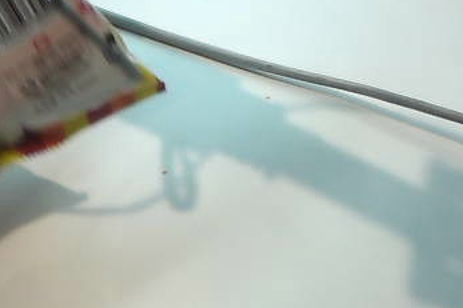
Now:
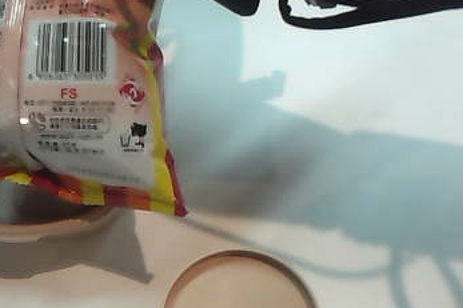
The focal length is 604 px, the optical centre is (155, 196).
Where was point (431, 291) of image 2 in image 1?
out of view
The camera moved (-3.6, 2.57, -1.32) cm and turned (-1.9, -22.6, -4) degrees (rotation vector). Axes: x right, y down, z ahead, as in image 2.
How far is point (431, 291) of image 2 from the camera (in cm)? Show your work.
Match in image 1: out of view, so can't triangulate
Depth ≈ 29.5 cm
